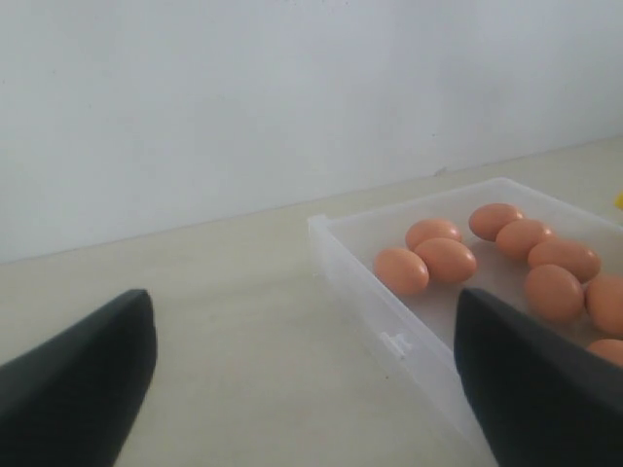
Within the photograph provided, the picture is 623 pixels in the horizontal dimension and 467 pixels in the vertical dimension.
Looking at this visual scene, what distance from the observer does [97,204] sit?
1.940 ft

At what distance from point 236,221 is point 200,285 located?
152 mm

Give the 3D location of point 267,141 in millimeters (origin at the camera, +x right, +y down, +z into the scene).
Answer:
(-55, -91, 619)

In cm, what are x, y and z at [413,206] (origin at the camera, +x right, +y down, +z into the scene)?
(10.3, -0.5, 47.9)

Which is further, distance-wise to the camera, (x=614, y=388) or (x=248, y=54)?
(x=248, y=54)

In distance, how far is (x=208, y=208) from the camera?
2.093ft

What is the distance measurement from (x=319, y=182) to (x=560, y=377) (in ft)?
1.967

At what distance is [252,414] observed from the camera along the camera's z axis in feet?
1.130

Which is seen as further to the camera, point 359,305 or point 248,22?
point 248,22

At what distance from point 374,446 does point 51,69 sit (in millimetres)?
479

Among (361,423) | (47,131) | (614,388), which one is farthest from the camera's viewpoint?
(47,131)

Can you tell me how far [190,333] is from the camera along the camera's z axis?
436 mm

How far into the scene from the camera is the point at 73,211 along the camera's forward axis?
1.925 feet

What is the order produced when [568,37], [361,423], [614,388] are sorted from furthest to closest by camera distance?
1. [568,37]
2. [361,423]
3. [614,388]

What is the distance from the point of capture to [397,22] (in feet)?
1.962

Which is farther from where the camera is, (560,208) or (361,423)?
(560,208)

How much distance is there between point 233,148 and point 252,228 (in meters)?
0.105

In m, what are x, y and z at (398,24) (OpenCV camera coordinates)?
(0.110, -0.233, 0.599)

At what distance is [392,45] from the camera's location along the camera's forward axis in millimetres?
609

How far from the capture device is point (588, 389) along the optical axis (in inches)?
2.75

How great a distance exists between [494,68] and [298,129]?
0.291m

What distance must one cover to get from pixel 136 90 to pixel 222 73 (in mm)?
98

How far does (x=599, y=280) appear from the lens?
373mm
